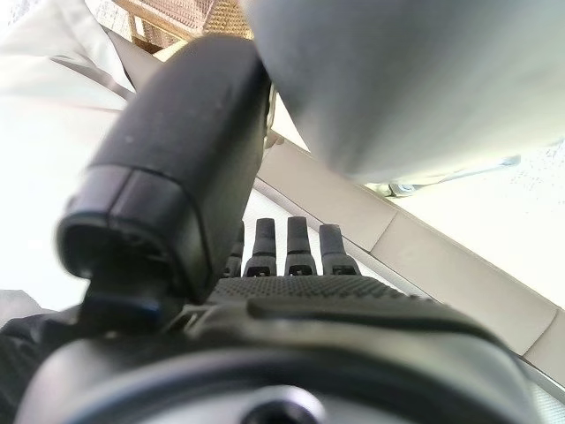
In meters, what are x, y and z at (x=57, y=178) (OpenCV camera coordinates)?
(-0.249, -0.039, 0.329)

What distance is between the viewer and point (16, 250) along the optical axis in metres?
0.323

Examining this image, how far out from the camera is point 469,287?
1.260 ft

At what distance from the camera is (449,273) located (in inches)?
15.49

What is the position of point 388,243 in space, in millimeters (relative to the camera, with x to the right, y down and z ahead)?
(202, 52, 423)

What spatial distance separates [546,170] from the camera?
19.97 inches

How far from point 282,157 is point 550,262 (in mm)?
572

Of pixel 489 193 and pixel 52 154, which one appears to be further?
pixel 489 193

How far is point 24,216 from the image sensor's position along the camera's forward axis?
32.6cm

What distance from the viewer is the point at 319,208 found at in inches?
17.41

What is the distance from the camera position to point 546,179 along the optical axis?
50.9 centimetres

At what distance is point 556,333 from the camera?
351 mm

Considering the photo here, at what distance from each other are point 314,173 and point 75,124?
0.365 m

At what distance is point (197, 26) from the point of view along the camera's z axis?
50.9 cm

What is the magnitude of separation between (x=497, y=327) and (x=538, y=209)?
0.313 metres

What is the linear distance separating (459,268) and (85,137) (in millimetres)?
556

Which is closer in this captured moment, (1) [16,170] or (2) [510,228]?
(1) [16,170]

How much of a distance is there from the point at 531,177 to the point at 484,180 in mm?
80

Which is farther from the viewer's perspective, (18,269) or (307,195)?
(307,195)

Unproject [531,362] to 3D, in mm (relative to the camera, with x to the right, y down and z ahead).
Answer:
(358, 201, 345)

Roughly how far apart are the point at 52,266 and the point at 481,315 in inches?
21.88
